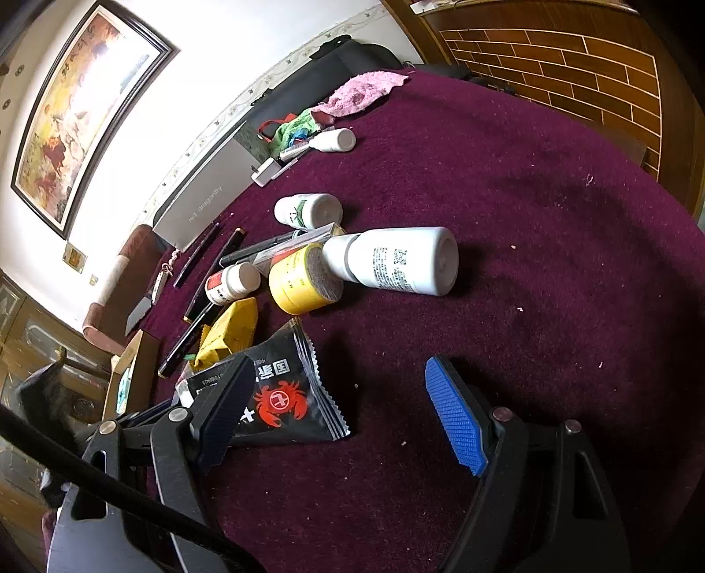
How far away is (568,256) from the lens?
0.096 metres

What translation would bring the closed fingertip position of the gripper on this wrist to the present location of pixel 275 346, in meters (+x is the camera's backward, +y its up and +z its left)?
(-0.014, 0.005, 0.036)

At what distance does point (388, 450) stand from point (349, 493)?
0.031m

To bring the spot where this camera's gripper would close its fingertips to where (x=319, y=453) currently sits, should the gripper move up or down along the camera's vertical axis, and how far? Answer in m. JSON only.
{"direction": "down", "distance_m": 0.051}

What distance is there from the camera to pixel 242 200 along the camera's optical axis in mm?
463

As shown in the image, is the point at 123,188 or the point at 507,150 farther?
the point at 123,188

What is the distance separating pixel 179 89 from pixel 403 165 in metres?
1.761

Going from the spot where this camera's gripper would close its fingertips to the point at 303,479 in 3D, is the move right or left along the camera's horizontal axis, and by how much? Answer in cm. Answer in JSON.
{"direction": "left", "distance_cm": 2.0}

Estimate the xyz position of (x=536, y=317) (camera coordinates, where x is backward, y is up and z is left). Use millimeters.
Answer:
(-96, -13, -88)

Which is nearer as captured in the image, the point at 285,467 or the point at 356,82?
the point at 285,467

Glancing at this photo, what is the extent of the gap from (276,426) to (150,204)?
211.2 cm

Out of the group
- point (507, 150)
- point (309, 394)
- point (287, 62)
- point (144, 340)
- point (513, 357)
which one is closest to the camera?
point (513, 357)

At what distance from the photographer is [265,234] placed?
30.9 centimetres

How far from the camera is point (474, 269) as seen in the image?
129 millimetres

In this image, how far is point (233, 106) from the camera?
1.291 meters

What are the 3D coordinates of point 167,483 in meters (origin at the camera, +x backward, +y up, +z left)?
(-0.041, -0.045, 0.040)

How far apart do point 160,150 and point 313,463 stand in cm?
198.0

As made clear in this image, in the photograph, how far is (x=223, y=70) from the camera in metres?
1.108

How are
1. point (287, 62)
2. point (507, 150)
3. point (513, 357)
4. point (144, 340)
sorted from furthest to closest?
point (287, 62), point (144, 340), point (507, 150), point (513, 357)

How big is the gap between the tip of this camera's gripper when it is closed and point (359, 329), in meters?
0.031

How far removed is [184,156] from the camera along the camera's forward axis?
1431 millimetres

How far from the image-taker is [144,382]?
0.302 metres

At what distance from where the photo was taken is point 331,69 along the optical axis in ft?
3.595

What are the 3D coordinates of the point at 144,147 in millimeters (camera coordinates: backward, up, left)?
(-1290, 952, 1309)

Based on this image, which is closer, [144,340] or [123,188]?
[144,340]

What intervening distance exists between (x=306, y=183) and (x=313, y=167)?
0.125ft

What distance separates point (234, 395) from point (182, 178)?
1.945 m
